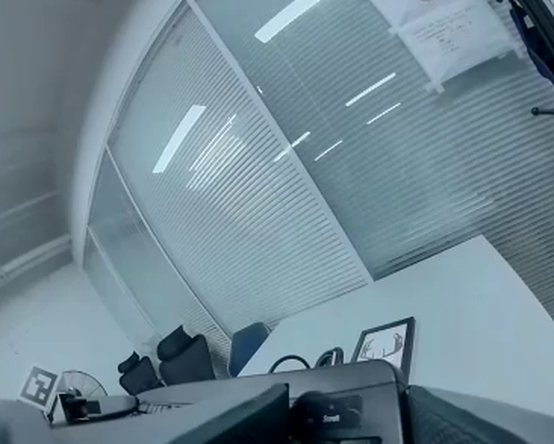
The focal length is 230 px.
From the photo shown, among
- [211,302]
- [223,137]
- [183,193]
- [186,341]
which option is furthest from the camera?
[186,341]

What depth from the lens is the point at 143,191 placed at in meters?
1.469

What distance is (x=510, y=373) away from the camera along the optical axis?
0.152 meters

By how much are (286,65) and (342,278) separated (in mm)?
849

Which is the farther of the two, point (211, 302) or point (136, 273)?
point (136, 273)

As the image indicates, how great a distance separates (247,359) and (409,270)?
89.6cm

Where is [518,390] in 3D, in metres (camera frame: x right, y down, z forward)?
(0.290, 0.200, 0.125)

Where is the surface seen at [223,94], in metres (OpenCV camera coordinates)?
(-0.245, -0.541, 0.979)

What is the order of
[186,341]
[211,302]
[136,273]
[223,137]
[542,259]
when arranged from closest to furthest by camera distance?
[542,259] < [223,137] < [211,302] < [186,341] < [136,273]

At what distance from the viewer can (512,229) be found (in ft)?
1.635

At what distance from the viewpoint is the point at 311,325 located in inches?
31.84

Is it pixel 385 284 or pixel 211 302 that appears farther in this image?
pixel 211 302

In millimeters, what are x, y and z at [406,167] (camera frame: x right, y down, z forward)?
(411, -198, 674)

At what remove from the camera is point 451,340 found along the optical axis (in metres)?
0.291

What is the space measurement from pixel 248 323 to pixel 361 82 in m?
1.290

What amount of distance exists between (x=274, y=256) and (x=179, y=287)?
2.915 ft

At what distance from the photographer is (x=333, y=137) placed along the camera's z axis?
78.8 centimetres

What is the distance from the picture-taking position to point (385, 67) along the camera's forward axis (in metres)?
0.636

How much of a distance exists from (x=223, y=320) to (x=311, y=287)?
0.746 m

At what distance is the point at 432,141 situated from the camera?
0.610 metres

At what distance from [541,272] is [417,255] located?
1.605 ft

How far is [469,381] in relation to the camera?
19.4cm
